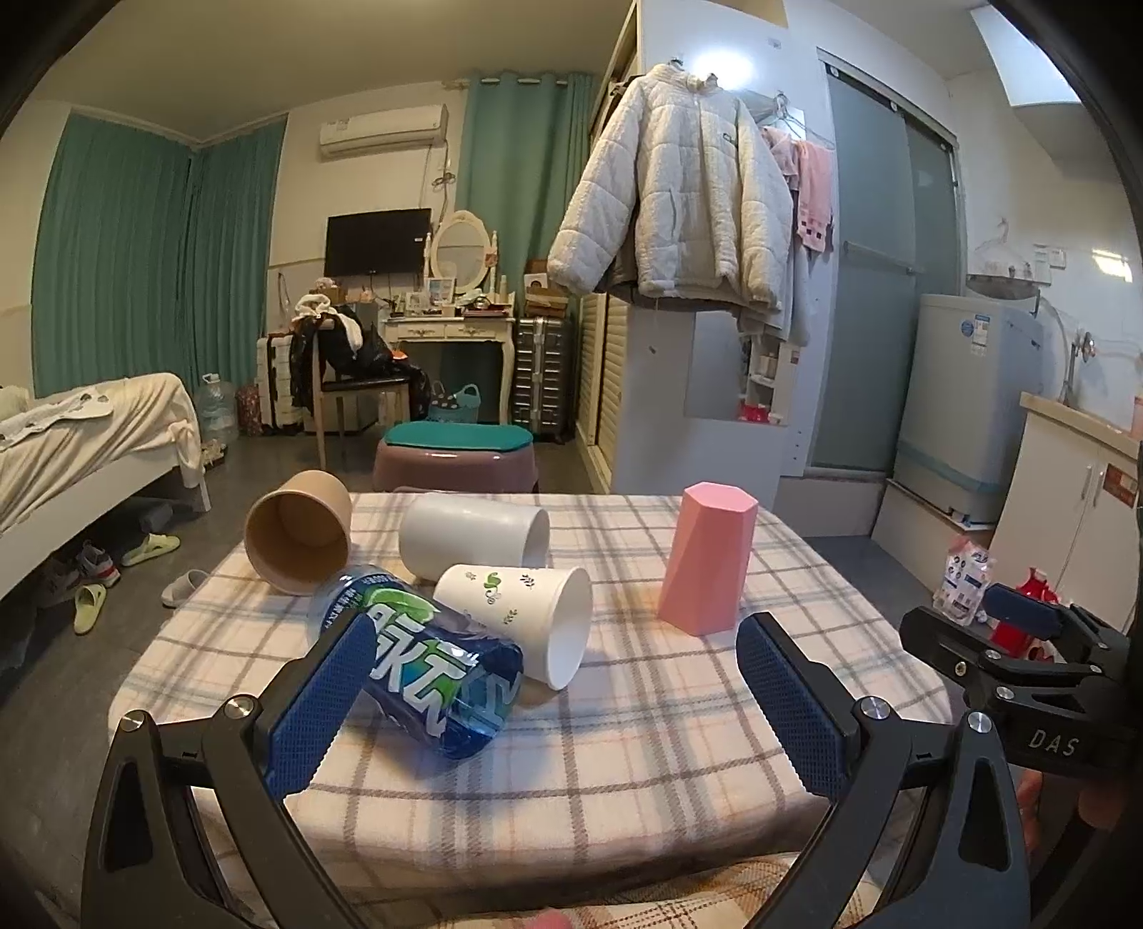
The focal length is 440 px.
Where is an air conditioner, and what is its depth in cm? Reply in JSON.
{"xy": [414, 123], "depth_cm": 199.9}
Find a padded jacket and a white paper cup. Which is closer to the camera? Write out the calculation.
Padded jacket: at (680, 149), depth ≈ 88.9 cm
White paper cup: at (446, 530), depth ≈ 31.0 cm
Comparison: 31.0 < 88.9
Closer to the camera: white paper cup
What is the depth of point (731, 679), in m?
0.252
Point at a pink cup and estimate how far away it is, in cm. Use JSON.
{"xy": [704, 582], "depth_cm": 28.7}
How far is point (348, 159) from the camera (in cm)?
215.7
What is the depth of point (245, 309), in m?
2.531
